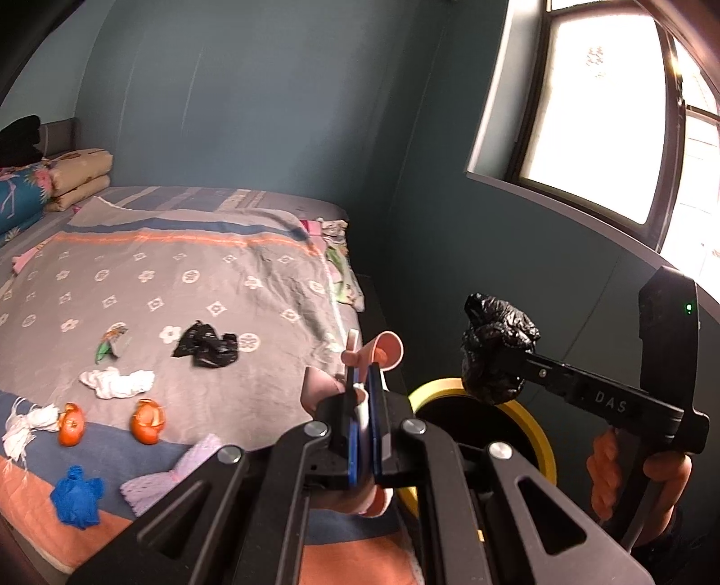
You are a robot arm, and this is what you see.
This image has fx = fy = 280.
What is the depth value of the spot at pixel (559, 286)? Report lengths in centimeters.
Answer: 46.4 cm.
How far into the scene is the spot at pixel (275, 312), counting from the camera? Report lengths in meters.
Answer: 0.563 m.
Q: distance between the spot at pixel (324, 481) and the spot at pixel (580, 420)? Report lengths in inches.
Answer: 20.7 in.
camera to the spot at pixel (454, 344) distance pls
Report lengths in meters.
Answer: 0.846 m.
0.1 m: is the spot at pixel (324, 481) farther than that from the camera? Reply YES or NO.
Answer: NO.
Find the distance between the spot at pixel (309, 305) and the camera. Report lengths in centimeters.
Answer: 58.4 cm.
